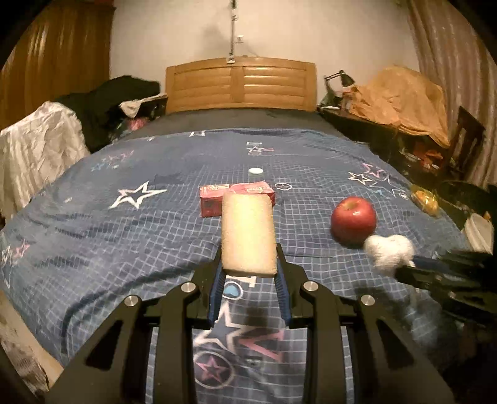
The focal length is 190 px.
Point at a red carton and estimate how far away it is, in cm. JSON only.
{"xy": [211, 200], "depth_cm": 31.5}
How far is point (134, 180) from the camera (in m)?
0.465
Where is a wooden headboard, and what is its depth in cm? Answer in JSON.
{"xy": [241, 84], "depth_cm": 155.9}
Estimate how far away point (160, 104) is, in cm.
153.9
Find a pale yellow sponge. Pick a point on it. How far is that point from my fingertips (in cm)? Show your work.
Where the fingertips would meet: at (250, 255), depth ≈ 13.1 cm
Pale yellow sponge: at (248, 230), depth ≈ 11.2 cm
Forward = object depth − fingertip depth = 11.2 − 13.1 = -1.9 cm
Right of the fingertips ≈ -0.2 cm
Down from the fingertips ≈ -2.0 cm
Distance = √(forward² + right² + down²) = √((-1.9)² + (-0.2)² + (-2.0)²) = 2.8 cm
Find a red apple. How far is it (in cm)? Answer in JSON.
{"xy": [353, 219], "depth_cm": 25.3}
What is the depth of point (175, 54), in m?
1.392
